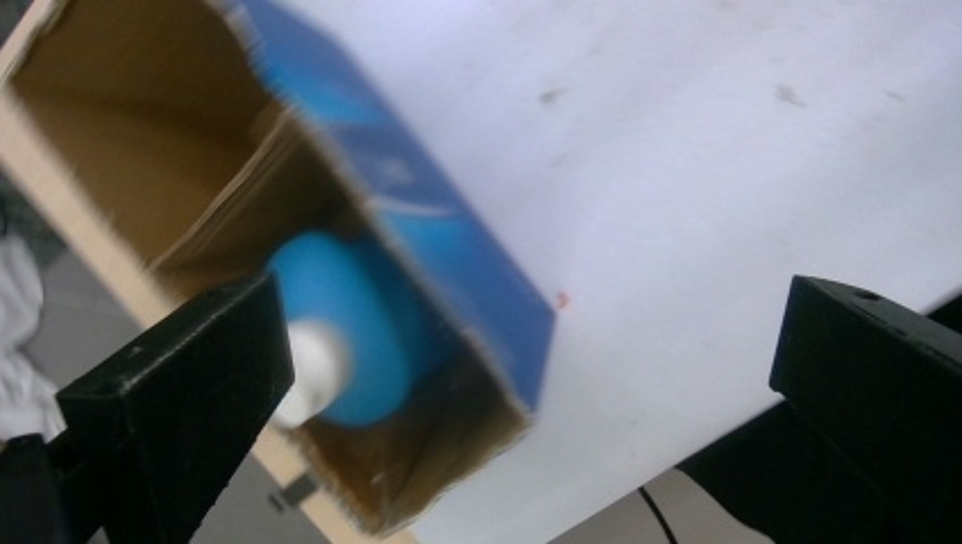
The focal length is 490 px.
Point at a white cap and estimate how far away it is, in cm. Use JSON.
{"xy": [318, 345], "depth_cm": 16.8}
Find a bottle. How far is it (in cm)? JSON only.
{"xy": [373, 338], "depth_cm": 18.8}
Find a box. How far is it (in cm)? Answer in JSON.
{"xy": [214, 162], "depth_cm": 30.1}
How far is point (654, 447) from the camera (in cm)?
35.0
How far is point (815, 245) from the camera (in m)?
0.31
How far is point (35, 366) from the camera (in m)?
1.24
